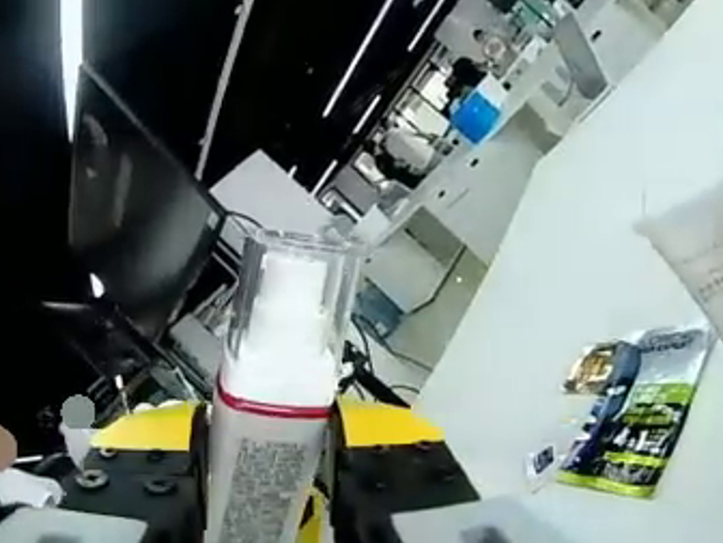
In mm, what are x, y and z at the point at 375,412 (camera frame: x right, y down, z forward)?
(4, 34, 107)

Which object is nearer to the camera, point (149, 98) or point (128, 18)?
point (128, 18)

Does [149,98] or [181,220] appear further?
[149,98]

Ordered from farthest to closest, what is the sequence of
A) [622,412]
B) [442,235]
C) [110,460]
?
[442,235], [622,412], [110,460]

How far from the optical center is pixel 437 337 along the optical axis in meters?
3.186

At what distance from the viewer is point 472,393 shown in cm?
62.3

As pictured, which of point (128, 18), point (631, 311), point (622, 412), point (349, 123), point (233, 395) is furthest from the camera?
point (349, 123)

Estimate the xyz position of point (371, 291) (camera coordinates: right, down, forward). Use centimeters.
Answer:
(9.6, 19.8, 439.0)

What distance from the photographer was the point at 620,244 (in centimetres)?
53.3

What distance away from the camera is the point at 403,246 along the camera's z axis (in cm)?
407.6

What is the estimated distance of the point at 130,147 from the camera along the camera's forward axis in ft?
1.980

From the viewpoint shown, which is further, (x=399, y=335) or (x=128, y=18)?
(x=399, y=335)

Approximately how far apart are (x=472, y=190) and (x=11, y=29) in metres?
2.866

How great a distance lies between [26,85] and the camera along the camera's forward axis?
1719mm

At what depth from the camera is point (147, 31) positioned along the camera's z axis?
2269mm

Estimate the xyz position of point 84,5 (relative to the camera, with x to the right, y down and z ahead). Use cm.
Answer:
(-116.6, -114.2, 144.0)

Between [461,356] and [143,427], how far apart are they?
70.6cm

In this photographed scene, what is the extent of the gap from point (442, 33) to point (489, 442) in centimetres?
577.8

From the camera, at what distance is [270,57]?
3728mm

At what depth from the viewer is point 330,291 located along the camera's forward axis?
0.105 metres

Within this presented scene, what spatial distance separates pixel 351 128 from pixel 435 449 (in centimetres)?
586.5

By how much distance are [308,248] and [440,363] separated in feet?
2.456

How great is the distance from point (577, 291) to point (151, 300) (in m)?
0.779
